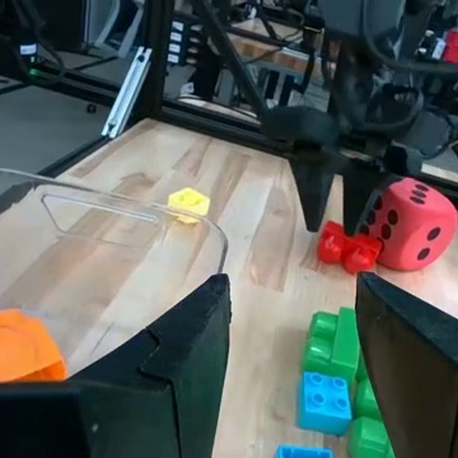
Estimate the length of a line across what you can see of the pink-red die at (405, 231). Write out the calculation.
True size ~ 10.0 cm
Opposite edges: (384, 264), (434, 189)
Size in pixels = sqrt((434 - 384)**2 + (264 - 189)**2) = 90 px
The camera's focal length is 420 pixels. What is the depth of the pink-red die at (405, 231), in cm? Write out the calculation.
Distance = focal length * true size / size in pixels = 420 * 10.0 / 90 = 46.7 cm
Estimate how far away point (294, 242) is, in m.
0.469
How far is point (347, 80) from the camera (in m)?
0.357
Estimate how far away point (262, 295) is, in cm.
38.1
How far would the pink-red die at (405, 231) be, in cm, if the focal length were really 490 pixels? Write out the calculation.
Distance = focal length * true size / size in pixels = 490 * 10.0 / 90 = 54.4 cm
